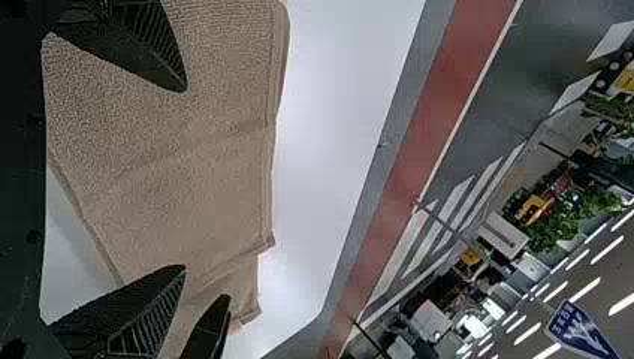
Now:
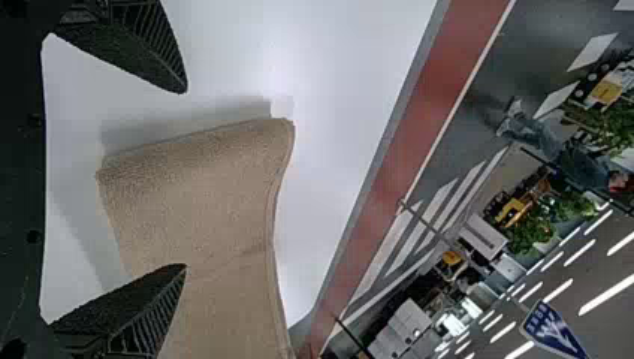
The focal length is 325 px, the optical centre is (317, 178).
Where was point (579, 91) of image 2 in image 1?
[600, 82]
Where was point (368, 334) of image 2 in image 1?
[387, 336]
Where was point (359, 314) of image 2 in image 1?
[377, 317]
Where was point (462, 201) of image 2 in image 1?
[480, 199]
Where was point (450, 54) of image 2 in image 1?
[461, 47]
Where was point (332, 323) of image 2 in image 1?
[349, 326]
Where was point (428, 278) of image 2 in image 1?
[447, 279]
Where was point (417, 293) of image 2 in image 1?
[436, 295]
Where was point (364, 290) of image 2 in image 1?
[381, 292]
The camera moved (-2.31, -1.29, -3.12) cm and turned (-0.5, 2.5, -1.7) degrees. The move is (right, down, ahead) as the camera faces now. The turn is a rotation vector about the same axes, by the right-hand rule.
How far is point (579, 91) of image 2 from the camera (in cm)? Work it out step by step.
In image 1: (600, 82)
Lens distortion: small
Without the rotation = (600, 82) rotated by (0.5, -2.5, 1.7) degrees = (579, 90)
Disparity in y = 90 − 91 = -1 px, too small to triangulate
Depth ≈ 703.4 cm
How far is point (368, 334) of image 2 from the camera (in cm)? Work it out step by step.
In image 1: (387, 336)
Lens distortion: small
Without the rotation = (387, 336) rotated by (0.5, -2.5, 1.7) degrees = (367, 333)
Disparity in x = 367 − 368 = -1 px, too small to triangulate
Depth ≈ 888.1 cm
